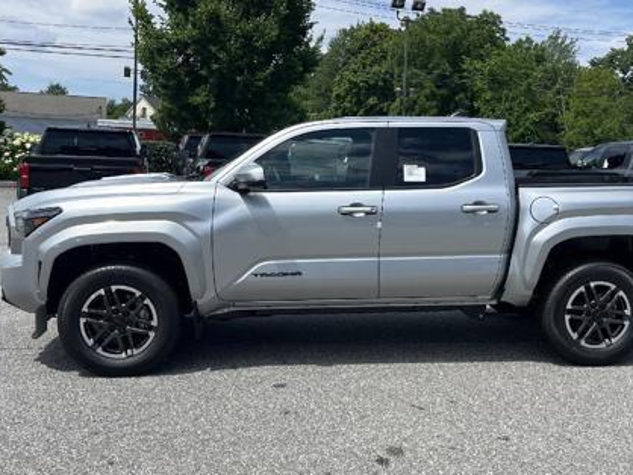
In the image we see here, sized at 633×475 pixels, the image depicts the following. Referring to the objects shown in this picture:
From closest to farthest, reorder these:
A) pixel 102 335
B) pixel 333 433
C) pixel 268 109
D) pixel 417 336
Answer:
pixel 333 433, pixel 102 335, pixel 417 336, pixel 268 109

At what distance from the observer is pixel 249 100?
23.6 m

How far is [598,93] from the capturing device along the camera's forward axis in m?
55.4

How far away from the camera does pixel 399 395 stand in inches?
206

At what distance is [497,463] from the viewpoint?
4098 mm

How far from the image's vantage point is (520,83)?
5607cm

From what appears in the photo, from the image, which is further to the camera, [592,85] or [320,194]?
[592,85]

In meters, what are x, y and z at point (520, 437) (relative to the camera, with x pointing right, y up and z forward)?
(1.17, -1.16, 4.45)

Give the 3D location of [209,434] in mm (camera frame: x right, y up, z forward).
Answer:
(-612, -1140, 4569)

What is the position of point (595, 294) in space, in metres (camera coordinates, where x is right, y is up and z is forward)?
(2.15, -0.44, 5.92)

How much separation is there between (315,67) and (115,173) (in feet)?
46.9

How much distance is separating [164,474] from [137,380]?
1.68m

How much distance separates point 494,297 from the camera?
19.7 ft

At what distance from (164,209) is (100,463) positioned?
6.70ft

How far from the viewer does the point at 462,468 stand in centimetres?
406

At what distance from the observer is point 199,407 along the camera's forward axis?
504 cm

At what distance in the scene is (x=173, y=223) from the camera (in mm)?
5688

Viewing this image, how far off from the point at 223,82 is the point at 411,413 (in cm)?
1942

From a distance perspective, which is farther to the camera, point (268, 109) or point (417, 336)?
point (268, 109)

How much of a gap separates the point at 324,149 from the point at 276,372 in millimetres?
1701

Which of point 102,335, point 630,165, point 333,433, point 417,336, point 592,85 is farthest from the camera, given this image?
point 592,85

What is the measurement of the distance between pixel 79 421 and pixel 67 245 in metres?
1.36

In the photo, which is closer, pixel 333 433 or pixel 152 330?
pixel 333 433
